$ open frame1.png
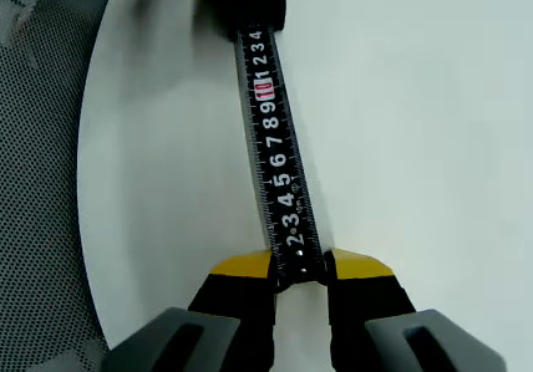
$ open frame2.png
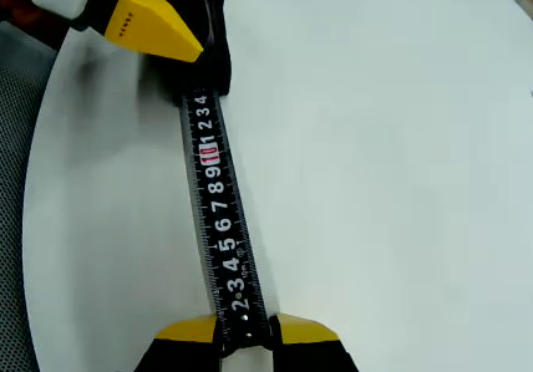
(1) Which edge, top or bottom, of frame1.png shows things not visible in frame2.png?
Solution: Bottom.
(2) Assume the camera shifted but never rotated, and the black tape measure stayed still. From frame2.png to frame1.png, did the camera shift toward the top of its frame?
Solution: No.
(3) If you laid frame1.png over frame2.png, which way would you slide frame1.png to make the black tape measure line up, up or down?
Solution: Down.
